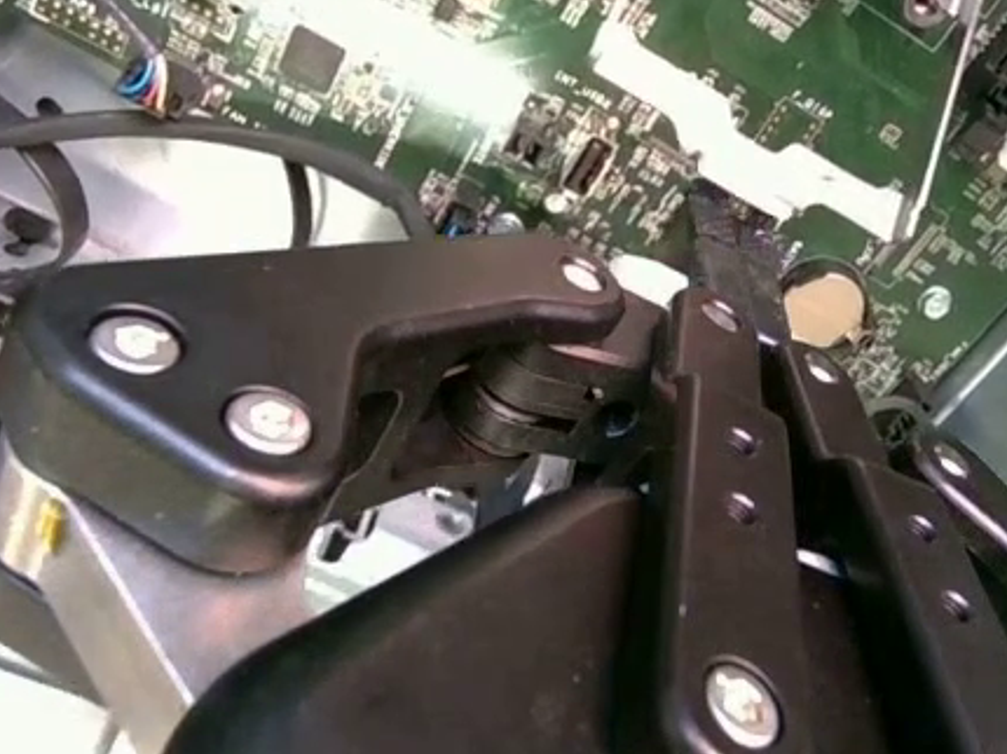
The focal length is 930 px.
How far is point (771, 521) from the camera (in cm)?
8.4
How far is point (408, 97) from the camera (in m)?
0.193
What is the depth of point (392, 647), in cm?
6.1
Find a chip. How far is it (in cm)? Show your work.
Pixel: (310, 59)
Endpoints: (286, 47), (338, 73)
Apparent size = √((338 - 286)² + (73 - 47)²) = 58 px
True size ≈ 1.1 cm
Depth = focal length × true size / apparent size = 930 × 1.1 / 58 = 17.6 cm
